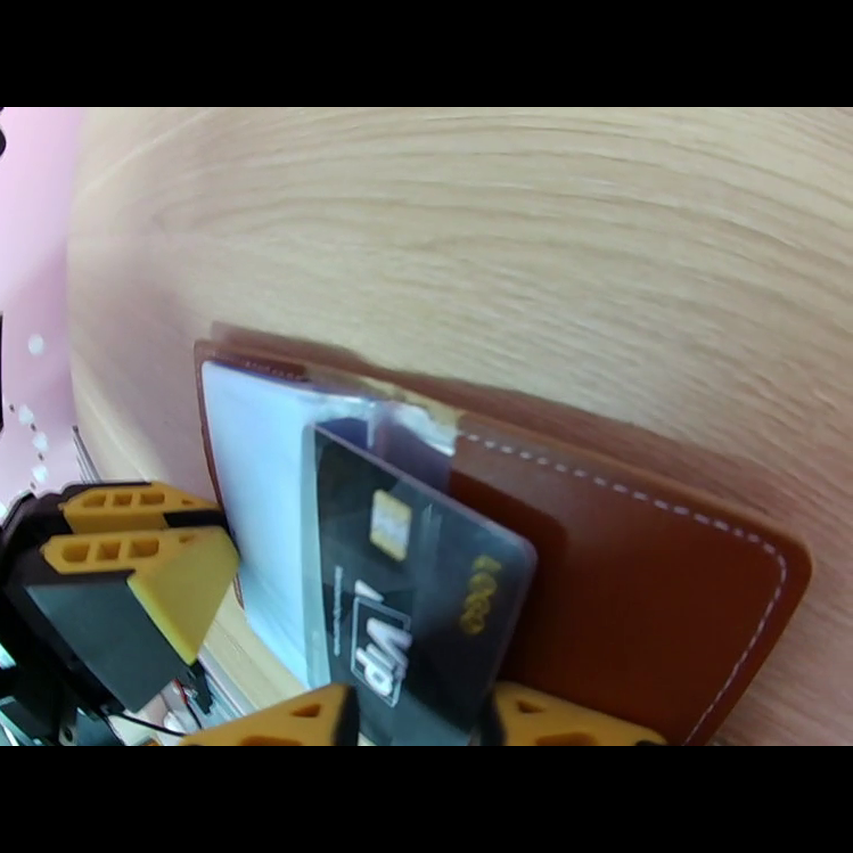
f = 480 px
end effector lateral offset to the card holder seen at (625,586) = Right: 29 millimetres.
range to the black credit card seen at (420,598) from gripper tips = 25 millimetres.
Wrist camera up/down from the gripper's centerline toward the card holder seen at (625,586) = Up.
